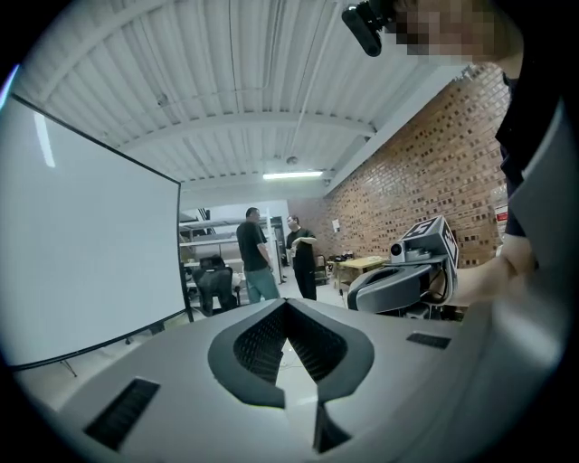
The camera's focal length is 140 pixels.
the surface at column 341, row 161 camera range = 287.2 centimeters.
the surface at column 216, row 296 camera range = 151.5 centimeters.
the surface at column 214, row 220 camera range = 267.4 centimeters.
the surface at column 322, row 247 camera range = 445.6 centimeters.
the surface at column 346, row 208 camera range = 300.4 centimeters.
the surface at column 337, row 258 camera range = 280.6 centimeters.
